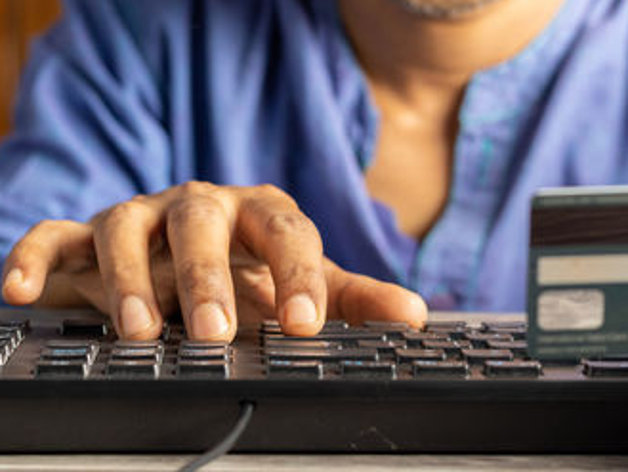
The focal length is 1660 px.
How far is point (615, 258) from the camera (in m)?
0.564
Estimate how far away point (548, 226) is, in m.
0.561
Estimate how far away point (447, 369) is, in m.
0.586
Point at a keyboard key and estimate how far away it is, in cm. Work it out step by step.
Pixel: (321, 354)
Edges: (266, 354), (376, 354)
Size in pixels = 376 - 266 = 110 px
True size ≈ 4.0 cm
Depth = focal length · true size / size in pixels = 1660 · 4.0 / 110 = 60.4 cm
